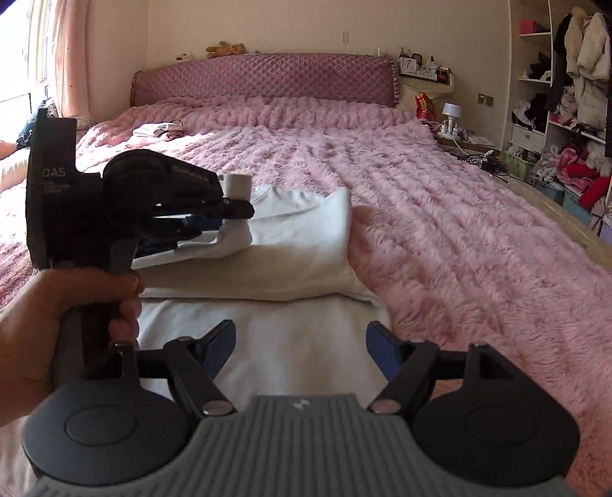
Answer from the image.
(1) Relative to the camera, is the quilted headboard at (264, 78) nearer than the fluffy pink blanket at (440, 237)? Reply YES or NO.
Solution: NO
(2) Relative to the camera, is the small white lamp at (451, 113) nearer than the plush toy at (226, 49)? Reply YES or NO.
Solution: YES
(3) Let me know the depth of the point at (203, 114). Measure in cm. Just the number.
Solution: 149.2
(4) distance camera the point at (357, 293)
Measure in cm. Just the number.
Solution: 27.7
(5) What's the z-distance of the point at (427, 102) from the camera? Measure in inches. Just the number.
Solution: 62.7
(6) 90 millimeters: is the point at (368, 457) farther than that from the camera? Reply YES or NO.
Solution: NO
